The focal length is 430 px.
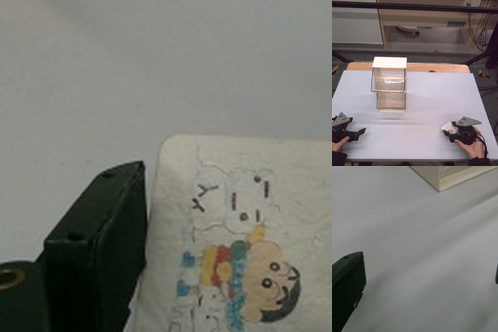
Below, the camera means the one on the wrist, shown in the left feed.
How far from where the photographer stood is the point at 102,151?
0.493 ft

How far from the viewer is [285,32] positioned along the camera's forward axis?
0.167m

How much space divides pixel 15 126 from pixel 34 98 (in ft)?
0.043

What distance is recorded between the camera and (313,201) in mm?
89

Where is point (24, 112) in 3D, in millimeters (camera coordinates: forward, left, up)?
(165, 50, 19)

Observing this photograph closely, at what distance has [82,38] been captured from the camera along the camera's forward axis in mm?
181

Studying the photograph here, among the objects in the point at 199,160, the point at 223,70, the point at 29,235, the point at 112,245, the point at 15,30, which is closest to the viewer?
the point at 112,245

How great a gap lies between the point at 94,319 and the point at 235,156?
4.6 centimetres

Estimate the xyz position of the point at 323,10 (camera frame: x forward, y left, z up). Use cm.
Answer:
(17.1, -6.5, 6.4)

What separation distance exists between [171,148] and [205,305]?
36mm

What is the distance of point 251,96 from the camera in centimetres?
15.3

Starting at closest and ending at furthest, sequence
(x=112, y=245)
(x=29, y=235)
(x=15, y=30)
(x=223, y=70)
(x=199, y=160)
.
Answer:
(x=112, y=245) → (x=199, y=160) → (x=29, y=235) → (x=223, y=70) → (x=15, y=30)

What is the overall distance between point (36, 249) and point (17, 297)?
0.074m

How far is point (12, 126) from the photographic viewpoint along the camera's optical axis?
16.2 cm

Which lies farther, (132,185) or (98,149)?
(98,149)

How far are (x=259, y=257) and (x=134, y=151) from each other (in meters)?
0.073

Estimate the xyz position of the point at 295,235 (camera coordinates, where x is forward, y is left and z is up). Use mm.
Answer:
(86, -27, -14)

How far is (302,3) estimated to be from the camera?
175 mm

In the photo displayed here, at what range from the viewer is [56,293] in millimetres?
70

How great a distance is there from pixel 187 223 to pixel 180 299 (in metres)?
0.015

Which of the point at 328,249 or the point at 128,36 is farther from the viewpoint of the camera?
the point at 128,36

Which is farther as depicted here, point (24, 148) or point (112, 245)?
point (24, 148)

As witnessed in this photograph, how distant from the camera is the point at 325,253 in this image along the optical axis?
0.084 metres
